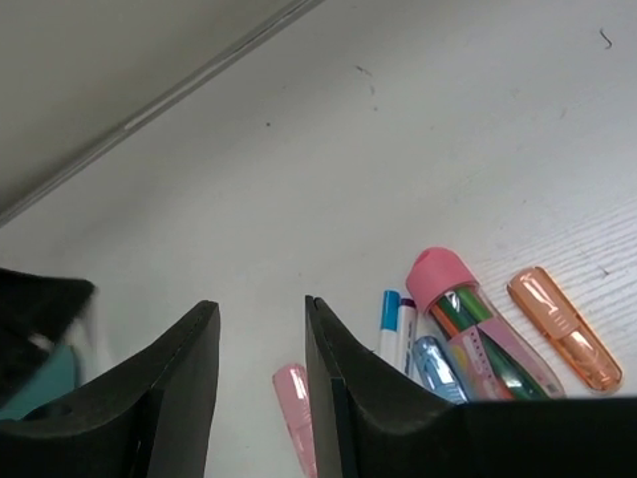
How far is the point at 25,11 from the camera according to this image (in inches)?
20.34

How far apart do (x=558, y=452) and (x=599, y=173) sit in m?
0.380

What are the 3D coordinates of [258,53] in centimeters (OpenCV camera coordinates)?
(-6.8, -20.8, 58.5)

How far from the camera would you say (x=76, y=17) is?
1.778ft

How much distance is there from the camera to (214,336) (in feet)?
0.435

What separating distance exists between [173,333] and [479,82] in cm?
38.9

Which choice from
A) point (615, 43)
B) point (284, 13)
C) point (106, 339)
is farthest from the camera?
point (284, 13)

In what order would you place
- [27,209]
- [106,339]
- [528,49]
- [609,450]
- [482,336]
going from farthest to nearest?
[27,209] > [106,339] > [528,49] > [482,336] > [609,450]

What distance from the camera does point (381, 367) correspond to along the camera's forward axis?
0.096 meters

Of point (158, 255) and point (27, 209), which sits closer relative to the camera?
point (158, 255)

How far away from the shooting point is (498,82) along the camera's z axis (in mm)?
428

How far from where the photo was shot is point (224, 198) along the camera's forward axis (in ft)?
1.714

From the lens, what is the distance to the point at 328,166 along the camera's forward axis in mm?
476

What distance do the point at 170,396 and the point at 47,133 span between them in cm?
69.7

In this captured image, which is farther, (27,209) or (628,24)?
(27,209)

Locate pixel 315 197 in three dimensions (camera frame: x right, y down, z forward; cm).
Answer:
(-0.4, -3.7, 47.0)

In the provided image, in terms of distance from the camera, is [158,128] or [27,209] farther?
[27,209]

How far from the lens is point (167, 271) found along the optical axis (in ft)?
1.713

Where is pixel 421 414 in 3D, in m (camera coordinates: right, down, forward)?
(0.014, 0.023, 0.071)

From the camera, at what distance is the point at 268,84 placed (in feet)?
1.827

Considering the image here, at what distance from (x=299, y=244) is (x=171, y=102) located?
305 millimetres

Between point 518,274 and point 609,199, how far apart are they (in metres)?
0.078

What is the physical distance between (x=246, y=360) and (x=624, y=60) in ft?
1.195
